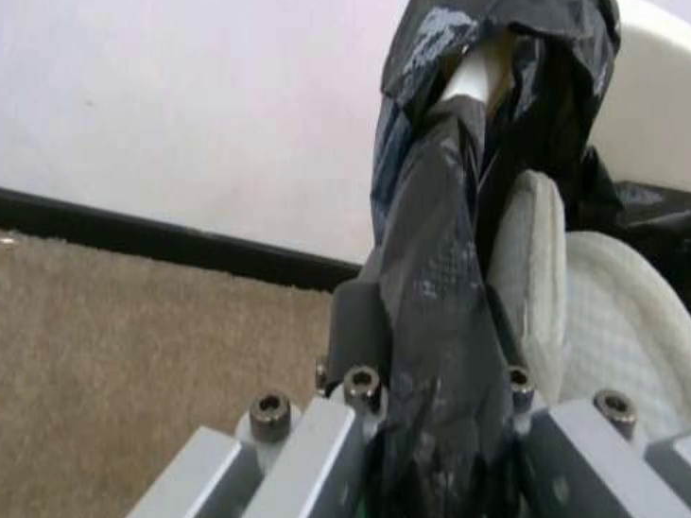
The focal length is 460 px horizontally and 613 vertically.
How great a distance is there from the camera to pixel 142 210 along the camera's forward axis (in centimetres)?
63.5

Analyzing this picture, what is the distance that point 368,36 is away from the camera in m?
0.516

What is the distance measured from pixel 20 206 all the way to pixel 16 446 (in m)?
0.241

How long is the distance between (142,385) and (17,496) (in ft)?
0.477

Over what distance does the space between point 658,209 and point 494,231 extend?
0.270 feet

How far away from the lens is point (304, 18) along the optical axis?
1.641ft

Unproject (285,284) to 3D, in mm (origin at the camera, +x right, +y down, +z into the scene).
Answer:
(-95, 31, 730)

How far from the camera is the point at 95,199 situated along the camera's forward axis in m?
0.621

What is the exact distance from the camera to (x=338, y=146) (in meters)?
0.601

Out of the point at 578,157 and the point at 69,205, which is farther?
the point at 69,205

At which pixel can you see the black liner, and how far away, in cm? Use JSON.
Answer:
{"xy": [441, 295], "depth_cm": 9.8}

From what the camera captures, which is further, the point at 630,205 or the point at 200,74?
the point at 200,74

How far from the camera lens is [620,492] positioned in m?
0.068

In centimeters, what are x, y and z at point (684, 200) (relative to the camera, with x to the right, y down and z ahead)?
(13.6, -1.8, 17.8)

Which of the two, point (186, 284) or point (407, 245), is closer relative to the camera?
point (407, 245)

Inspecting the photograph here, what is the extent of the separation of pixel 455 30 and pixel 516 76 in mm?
23

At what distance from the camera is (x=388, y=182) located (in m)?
0.135

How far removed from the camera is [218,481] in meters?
0.079
